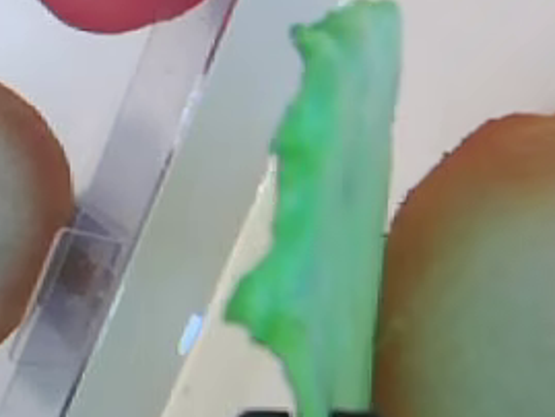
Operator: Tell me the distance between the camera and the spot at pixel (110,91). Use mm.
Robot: Roughly 324 millimetres.
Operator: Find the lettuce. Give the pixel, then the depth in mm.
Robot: (331,252), 122 millimetres
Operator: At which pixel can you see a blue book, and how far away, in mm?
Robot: No blue book visible.
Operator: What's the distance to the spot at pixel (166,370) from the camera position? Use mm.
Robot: Roughly 259 millimetres.
